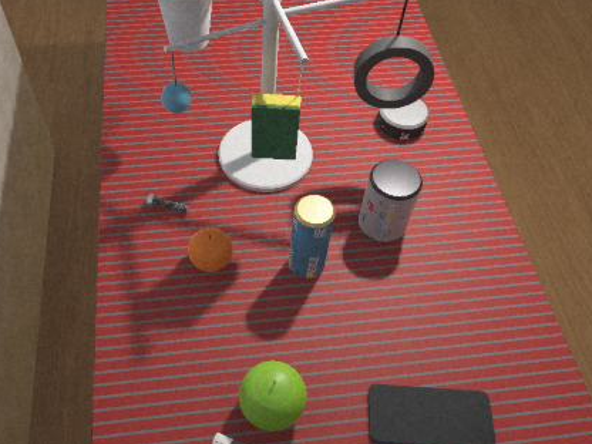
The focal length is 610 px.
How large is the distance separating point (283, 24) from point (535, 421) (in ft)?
1.915

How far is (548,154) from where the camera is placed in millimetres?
2060

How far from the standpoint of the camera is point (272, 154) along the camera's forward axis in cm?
79.3

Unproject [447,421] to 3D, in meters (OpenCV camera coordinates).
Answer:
(0.188, 0.249, 0.758)

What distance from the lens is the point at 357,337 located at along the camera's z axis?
0.825 metres

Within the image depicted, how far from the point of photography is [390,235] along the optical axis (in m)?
0.903

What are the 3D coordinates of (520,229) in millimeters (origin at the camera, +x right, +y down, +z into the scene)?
(676, 24, 1866)

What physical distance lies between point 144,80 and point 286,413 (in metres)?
0.677

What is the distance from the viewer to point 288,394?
0.697m

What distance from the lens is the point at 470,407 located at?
771mm

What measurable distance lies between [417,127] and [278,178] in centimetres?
25.5

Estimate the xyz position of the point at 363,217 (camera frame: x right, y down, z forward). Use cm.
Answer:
(10.0, -0.7, 90.5)

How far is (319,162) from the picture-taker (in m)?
1.006

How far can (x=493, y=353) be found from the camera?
2.711 ft

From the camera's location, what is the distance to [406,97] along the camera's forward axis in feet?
2.851

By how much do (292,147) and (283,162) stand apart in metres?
0.202

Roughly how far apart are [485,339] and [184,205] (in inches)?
18.69
